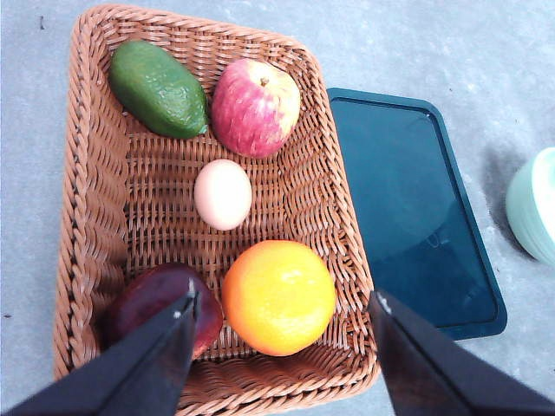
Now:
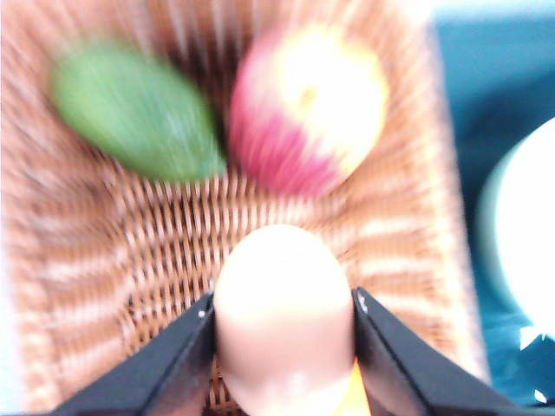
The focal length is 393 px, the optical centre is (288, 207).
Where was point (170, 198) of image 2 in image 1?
[162, 151]
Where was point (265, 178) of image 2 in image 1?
[234, 126]
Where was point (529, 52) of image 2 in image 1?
[390, 114]
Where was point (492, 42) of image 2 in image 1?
[367, 106]
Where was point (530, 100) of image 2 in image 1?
[392, 140]
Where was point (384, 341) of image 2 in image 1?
on the gripper
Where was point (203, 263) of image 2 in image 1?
[180, 195]
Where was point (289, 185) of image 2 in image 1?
[248, 131]
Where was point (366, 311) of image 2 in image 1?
on the gripper
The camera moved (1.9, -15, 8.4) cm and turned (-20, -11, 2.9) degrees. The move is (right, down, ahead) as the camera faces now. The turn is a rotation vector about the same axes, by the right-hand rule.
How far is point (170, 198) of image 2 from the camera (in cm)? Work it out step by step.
In image 1: (162, 151)
Lens distortion: small
Without the rotation = (162, 151) rotated by (20, 11, -2.9) degrees = (226, 9)
Shift in y = 9 - 198 = -189 px
Pixels from centre = 9 - 207 = -198 px
Depth = (focal length * move down - pixels from centre * move ahead) / shift = (393 * (-15) - (-198) * 8.4) / (-189) = (-5895 - (-1663.2)) / (-189) = -4231.8 / (-189) = 22.4 cm
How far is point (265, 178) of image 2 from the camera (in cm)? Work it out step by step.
In image 1: (234, 126)
Lens distortion: small
Without the rotation = (234, 126) rotated by (20, 11, -2.9) degrees = (300, -32)
Shift in y = -32 - 178 = -210 px
Pixels from centre = -32 - 207 = -239 px
Depth = (focal length * move down - pixels from centre * move ahead) / shift = (393 * (-15) - (-239) * 8.4) / (-210) = (-5895 - (-2007.6)) / (-210) = -3887.4 / (-210) = 18.5 cm
